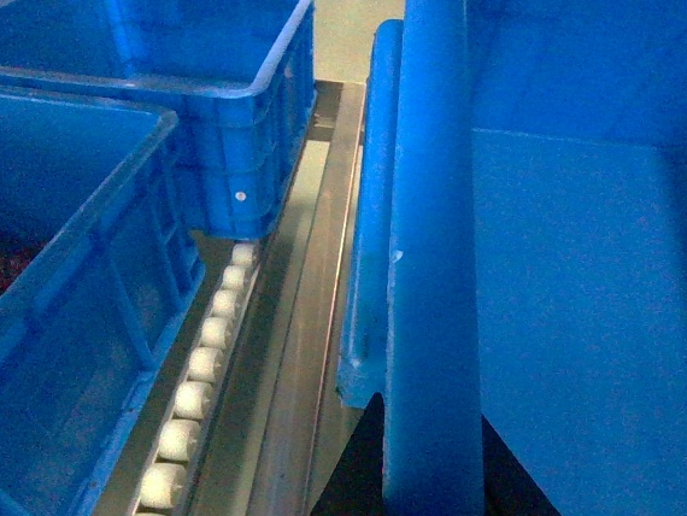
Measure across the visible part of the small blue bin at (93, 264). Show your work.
Actual size ≈ 30.6 cm
Endpoints: (93, 99), (93, 506)
Size in pixels = 506 − 99 = 407 px
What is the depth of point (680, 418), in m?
0.253
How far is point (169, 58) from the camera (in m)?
0.798
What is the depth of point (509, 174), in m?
0.284
